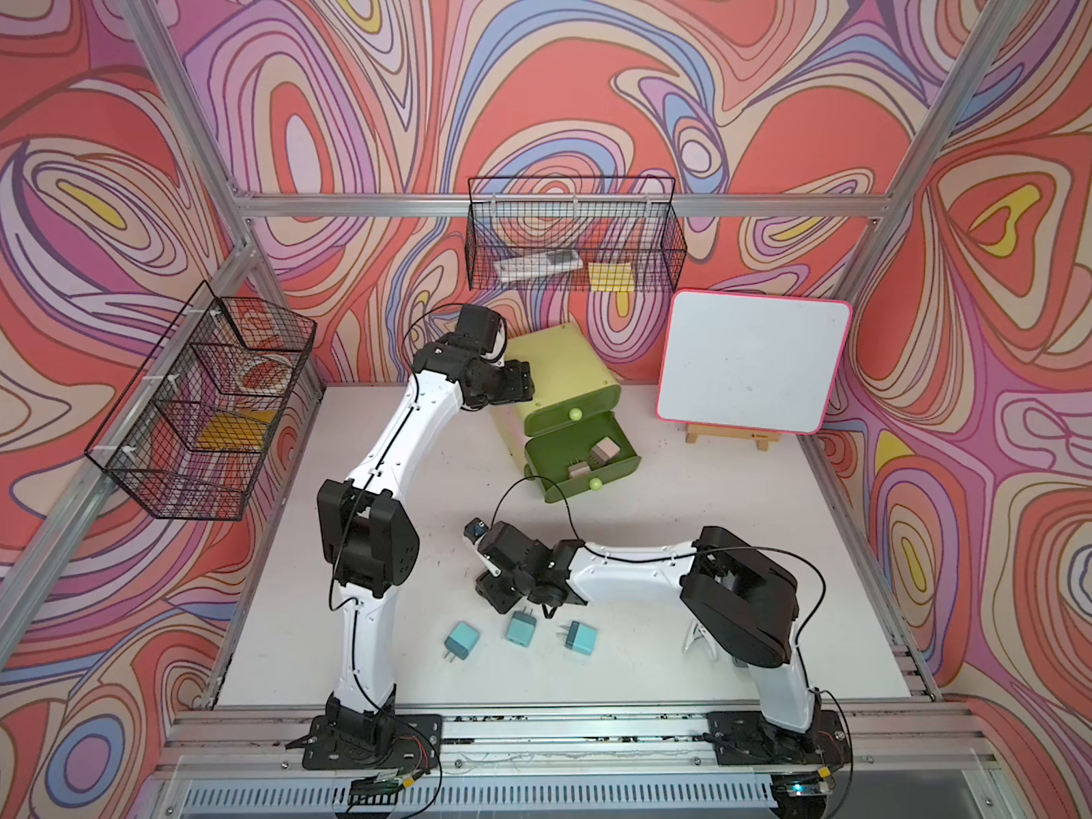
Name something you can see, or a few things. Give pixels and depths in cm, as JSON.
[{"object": "grey box in back basket", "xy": [529, 267], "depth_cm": 90.8}, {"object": "yellow item in left basket", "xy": [226, 430], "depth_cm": 72.8}, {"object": "yellow sponge in back basket", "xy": [620, 272], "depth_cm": 91.9}, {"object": "pink framed whiteboard", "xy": [730, 358], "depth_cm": 102.7}, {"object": "wooden easel stand", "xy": [694, 432], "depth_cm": 109.8}, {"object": "teal plug one", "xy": [462, 639], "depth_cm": 83.1}]
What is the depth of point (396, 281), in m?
1.050
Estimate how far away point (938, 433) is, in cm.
82.0
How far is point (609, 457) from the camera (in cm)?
97.4
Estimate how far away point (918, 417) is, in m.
0.862
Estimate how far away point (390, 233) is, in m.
0.972
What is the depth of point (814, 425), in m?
1.055
